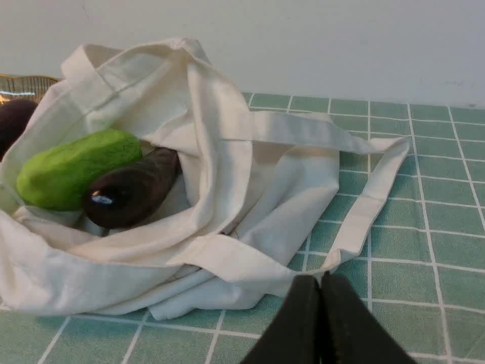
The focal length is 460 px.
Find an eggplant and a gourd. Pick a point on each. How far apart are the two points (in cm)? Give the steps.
Eggplant: pixel (131, 188), depth: about 31.5 cm
Gourd: pixel (76, 167), depth: about 31.9 cm
Offset in the image plane: about 4.2 cm
Depth offset = 31.9 - 31.5 = 0.4 cm
Total distance = sqrt(offset in the image plane^2 + depth offset^2) = sqrt(4.2^2 + 0.4^2) = 4.2 cm
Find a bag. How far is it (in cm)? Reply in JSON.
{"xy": [214, 167], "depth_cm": 32.6}
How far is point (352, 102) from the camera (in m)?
0.554
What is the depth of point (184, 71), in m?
0.372
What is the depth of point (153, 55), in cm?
36.2
